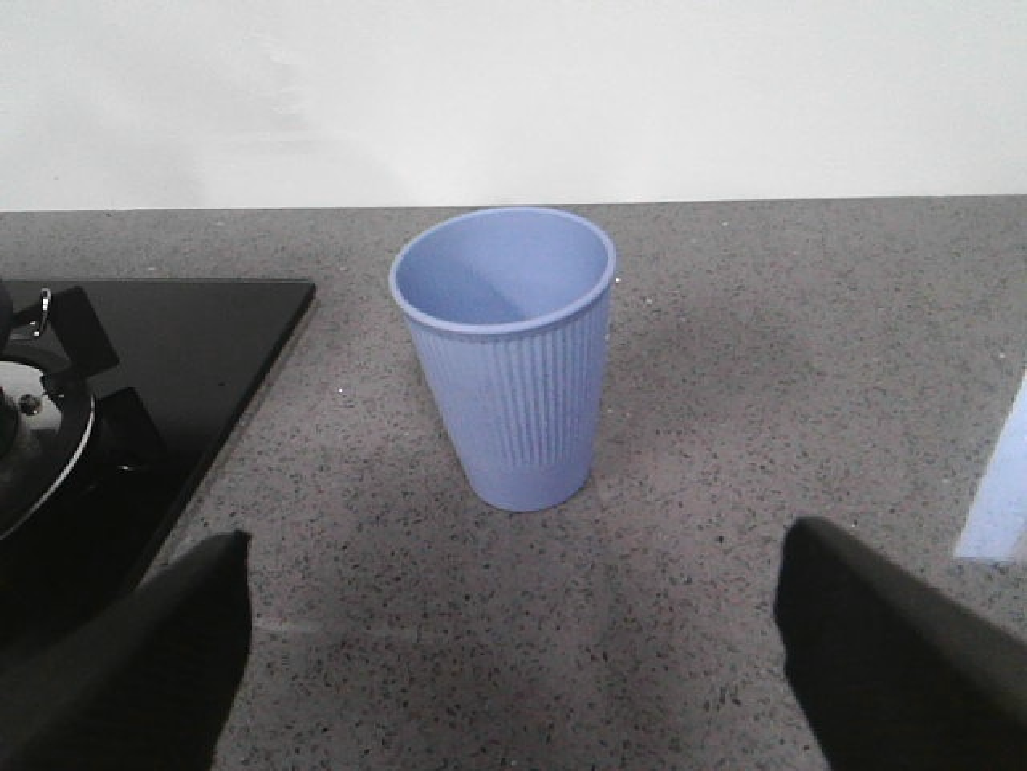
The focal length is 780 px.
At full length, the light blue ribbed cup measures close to 4.7 inches.
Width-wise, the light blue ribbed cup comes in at 2.7 inches.
